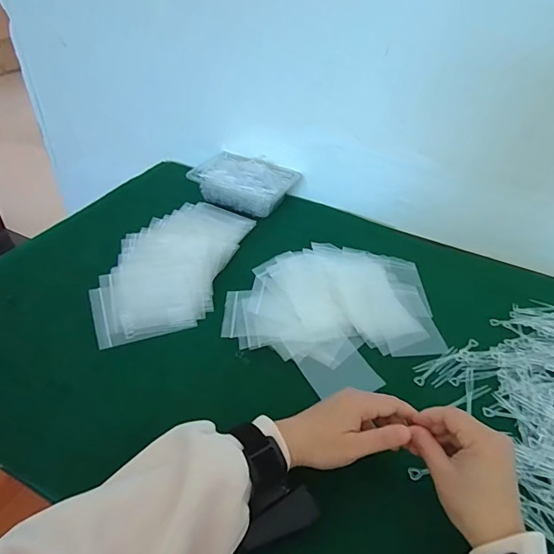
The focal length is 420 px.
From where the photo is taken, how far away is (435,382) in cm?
50.5

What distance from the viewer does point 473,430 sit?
0.346 meters

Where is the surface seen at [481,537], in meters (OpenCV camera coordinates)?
(0.156, 0.198, 0.319)

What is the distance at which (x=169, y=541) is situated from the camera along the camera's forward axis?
0.305 metres

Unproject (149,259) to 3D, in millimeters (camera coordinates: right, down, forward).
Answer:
(-180, -25, 600)

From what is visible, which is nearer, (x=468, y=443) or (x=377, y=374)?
(x=468, y=443)

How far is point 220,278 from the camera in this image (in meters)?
0.610

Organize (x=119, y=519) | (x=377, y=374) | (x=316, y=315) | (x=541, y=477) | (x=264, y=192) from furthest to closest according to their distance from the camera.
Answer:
(x=264, y=192) > (x=316, y=315) > (x=377, y=374) > (x=541, y=477) > (x=119, y=519)

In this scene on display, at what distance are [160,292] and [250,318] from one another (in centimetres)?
13.0

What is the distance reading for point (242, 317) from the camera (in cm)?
54.5

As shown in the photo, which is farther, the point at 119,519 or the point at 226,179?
the point at 226,179

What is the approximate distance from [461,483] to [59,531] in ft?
1.020

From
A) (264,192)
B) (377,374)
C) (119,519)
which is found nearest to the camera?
(119,519)

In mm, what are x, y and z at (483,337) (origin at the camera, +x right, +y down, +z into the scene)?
(278, 81, 569)

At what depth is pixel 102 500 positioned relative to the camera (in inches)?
13.17

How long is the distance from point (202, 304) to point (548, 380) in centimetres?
44.0

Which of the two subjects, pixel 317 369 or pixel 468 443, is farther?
pixel 317 369

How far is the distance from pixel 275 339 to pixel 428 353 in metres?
0.196

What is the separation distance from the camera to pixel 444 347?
0.548 m

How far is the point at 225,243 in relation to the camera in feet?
2.166

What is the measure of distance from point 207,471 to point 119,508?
7.5 cm

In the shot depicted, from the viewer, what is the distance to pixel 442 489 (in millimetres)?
347

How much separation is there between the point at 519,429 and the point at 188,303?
1.375 feet
